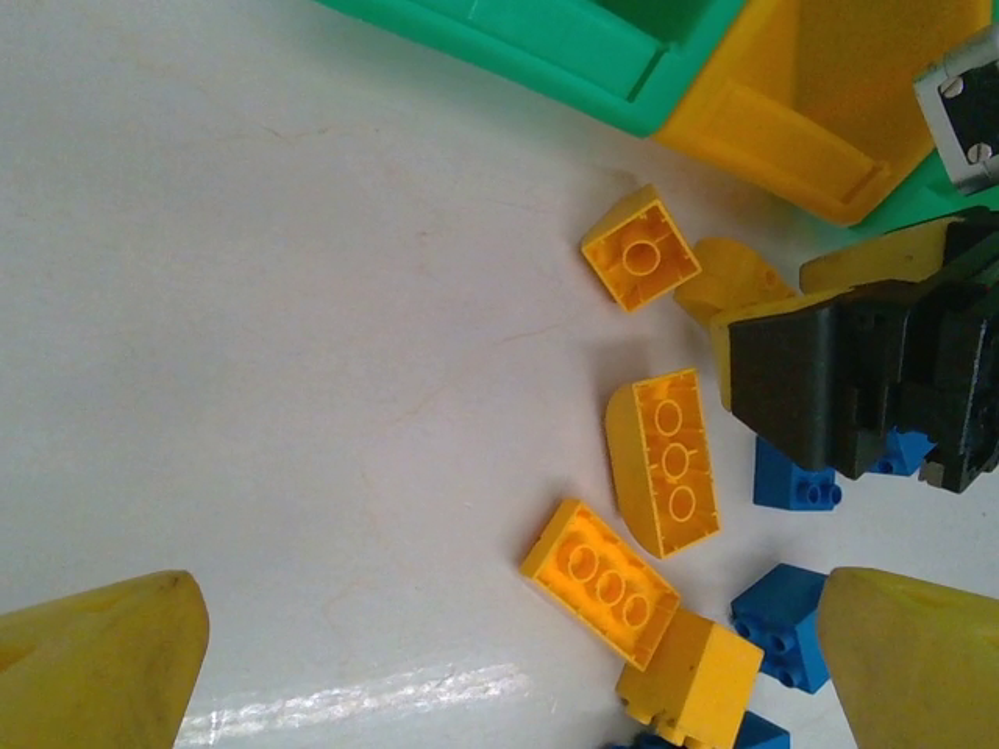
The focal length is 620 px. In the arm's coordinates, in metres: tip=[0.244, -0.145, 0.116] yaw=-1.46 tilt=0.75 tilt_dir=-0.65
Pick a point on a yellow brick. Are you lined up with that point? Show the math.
Yellow brick: pixel (581, 562)
Going straight down, the gripper lands at: (324, 514)
Gap right in the picture ≈ 0.089 m
Gap up in the picture ≈ -0.024 m
Picture right, in the arm's axes = (cos(yaw), sin(yaw)) = (cos(-1.46), sin(-1.46)) = (0.111, -0.994)
Picture up, in the arm's axes = (-sin(yaw), cos(yaw)) = (0.994, 0.111)
Move = gap right × picture right + gap up × picture up = 0.089 × (0.111, -0.994) + (-0.024) × (0.994, 0.111) = (-0.014, -0.091) m
Goal = tip + move = (0.244, -0.145) + (-0.014, -0.091) = (0.230, -0.236) m
Length of the move = √((-0.014)² + (-0.091)²) = 0.092 m
Lined up (within 0.02 m)? 0.092 ≥ 0.02, so no
